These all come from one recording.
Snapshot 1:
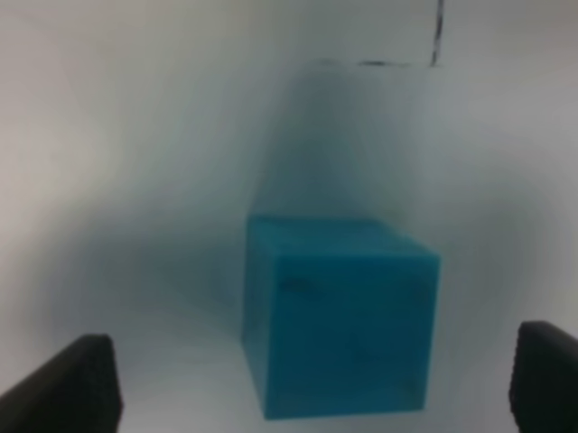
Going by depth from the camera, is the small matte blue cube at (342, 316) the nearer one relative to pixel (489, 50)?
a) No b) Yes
b
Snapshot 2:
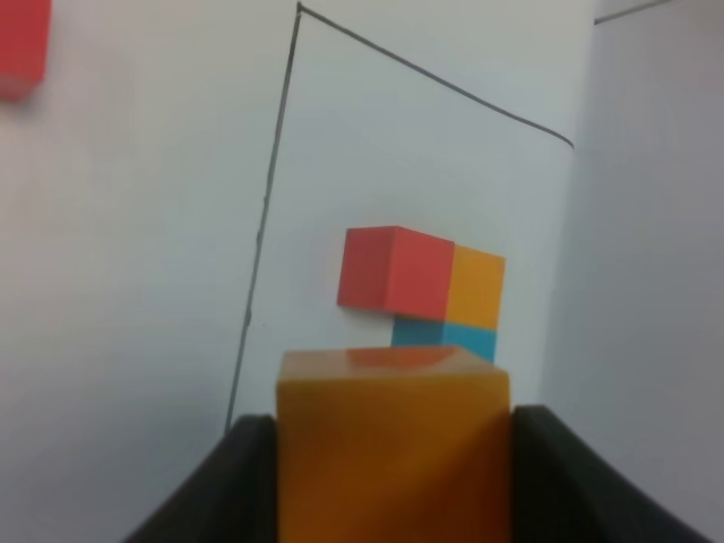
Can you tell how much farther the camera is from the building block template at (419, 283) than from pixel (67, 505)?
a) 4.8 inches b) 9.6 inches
b
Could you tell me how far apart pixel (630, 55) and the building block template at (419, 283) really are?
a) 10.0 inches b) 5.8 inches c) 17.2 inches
a
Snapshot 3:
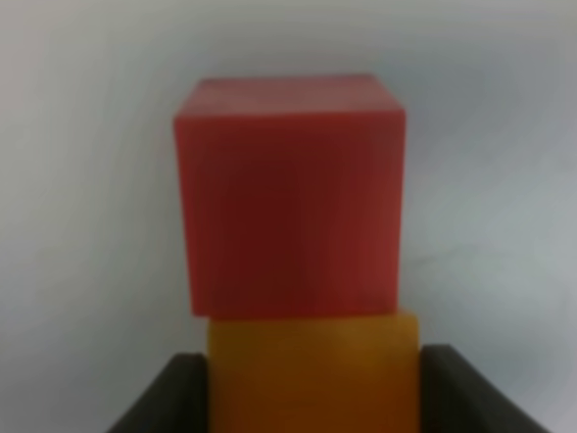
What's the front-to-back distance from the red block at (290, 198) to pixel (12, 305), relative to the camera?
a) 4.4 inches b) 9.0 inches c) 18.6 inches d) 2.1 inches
d
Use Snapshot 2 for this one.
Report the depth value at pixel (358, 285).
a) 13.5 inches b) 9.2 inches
a
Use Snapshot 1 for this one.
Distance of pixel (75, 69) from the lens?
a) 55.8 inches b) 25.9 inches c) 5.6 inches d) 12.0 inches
c
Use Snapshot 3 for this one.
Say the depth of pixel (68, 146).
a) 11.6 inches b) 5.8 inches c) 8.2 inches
b
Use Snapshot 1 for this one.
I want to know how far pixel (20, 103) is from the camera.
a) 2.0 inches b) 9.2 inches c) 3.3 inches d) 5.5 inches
d
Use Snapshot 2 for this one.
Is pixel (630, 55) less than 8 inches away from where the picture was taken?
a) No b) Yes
a
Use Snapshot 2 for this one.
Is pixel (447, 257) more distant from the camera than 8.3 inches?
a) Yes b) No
a
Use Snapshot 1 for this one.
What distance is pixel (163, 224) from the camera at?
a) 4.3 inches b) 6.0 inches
b
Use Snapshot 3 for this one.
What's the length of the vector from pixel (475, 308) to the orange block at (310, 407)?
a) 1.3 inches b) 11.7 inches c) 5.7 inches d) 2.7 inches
d
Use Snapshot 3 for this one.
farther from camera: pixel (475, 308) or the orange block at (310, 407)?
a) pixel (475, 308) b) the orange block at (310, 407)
a
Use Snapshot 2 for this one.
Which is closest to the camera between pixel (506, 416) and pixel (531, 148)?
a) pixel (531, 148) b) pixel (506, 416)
b
